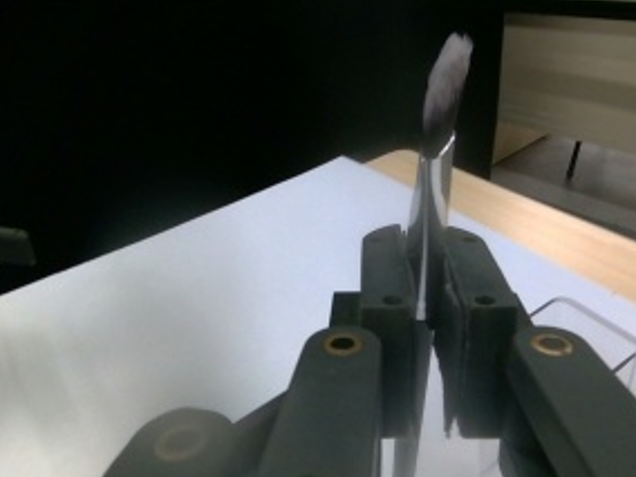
Need the farther of the brush @ (437, 115) and the organizer @ (623, 350) from the camera.
It's the organizer.
Find which of the spot at pixel (451, 368) and the spot at pixel (500, 48) lies farther from the camera.
That would be the spot at pixel (500, 48).
The spot at pixel (79, 16) is how far from the camera in centimeters?
That's 69.4 cm.
Along the viewing direction, how far away is the spot at pixel (520, 164) in centimeters?
The depth is 195.6 cm.
